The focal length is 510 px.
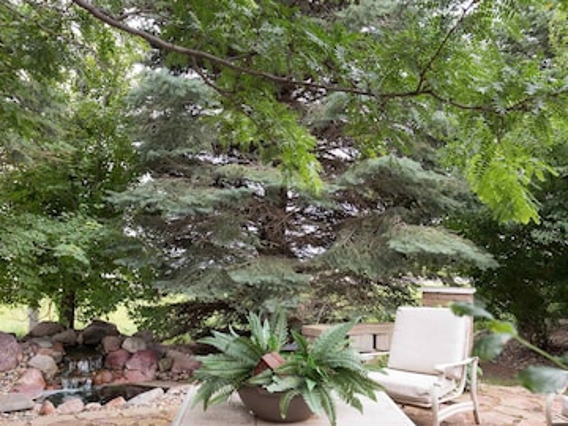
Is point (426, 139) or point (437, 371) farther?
point (426, 139)

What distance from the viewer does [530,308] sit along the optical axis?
6.51 metres

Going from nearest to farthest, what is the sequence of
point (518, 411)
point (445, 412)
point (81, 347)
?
point (445, 412), point (518, 411), point (81, 347)

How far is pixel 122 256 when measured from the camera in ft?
18.5

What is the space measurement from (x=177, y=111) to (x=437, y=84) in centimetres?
398

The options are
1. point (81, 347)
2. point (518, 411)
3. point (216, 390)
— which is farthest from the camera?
point (81, 347)

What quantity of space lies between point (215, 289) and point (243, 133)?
9.69ft

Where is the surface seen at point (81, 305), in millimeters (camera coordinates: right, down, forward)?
(-2712, 1237, 6662)

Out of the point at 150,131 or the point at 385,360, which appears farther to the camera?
the point at 150,131

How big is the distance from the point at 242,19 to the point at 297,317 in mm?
3962

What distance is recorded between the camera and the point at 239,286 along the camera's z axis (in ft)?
17.0

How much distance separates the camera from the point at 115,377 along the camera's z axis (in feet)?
18.2

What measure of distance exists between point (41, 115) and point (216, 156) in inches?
79.0

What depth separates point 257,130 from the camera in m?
2.42

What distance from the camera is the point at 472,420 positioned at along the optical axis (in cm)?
383

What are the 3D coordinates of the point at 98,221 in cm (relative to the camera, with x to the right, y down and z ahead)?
(-237, 12, 645)

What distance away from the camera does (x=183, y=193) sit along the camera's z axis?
525 cm

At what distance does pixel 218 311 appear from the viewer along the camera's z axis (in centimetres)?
636

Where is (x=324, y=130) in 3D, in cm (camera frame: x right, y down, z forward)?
(47, -97, 623)

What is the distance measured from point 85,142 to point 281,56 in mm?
5305

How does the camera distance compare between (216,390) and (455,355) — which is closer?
(216,390)

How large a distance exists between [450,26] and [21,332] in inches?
292

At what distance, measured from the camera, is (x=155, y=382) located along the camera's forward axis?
5474 millimetres
